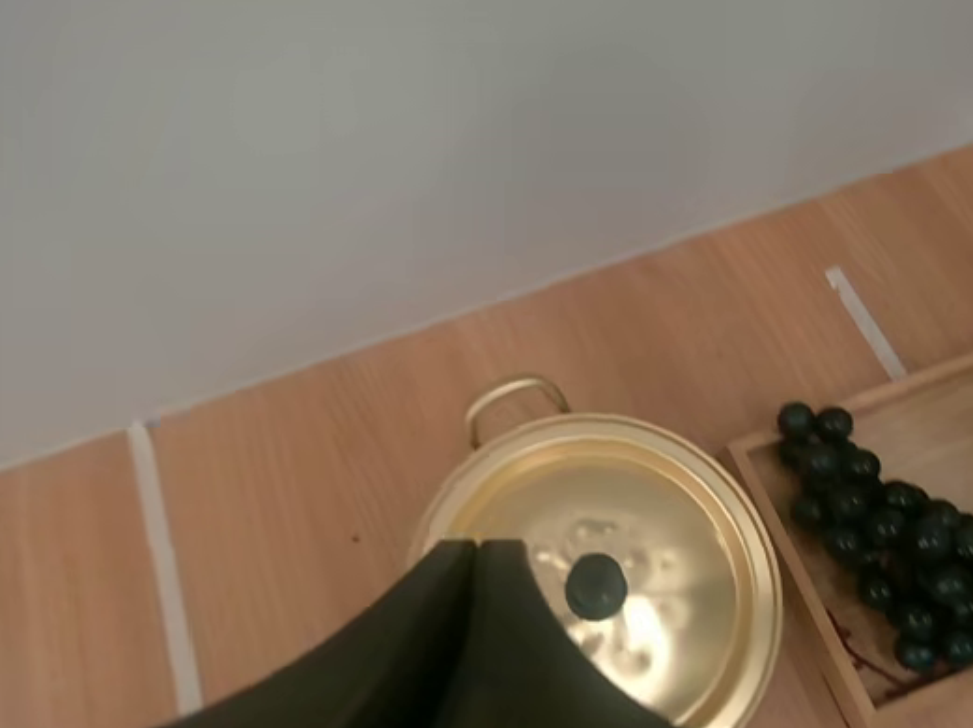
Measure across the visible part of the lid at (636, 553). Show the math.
True size ≈ 17.0 cm
Edges: (471, 441), (775, 648)
Size in the image = sqrt((775 - 471)^2 + (648 - 441)^2) = 368 px
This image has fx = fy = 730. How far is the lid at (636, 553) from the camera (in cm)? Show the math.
Depth = focal length * true size / size in the image = 730 * 17.0 / 368 = 33.7 cm
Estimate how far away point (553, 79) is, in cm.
32.5
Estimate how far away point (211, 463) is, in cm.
43.1
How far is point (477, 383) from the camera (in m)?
0.452
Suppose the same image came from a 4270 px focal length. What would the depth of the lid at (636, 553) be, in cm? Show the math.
Depth = focal length * true size / size in the image = 4270 * 17.0 / 368 = 197.3 cm
